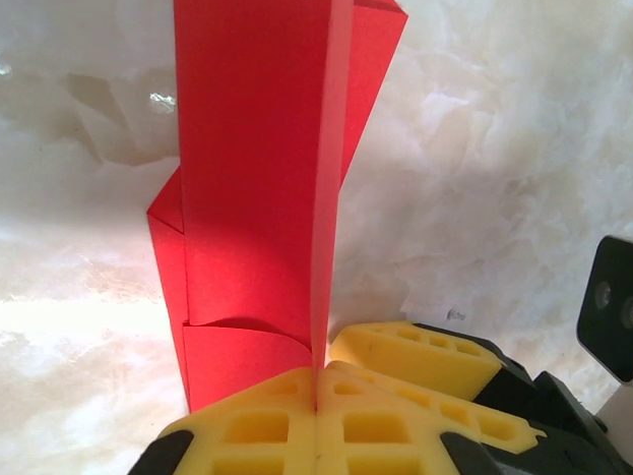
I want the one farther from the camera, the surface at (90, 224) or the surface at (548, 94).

the surface at (548, 94)

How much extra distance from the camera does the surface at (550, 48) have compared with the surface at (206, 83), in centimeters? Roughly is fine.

6cm

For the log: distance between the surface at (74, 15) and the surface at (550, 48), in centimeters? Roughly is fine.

17cm

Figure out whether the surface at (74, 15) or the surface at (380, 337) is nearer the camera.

the surface at (74, 15)

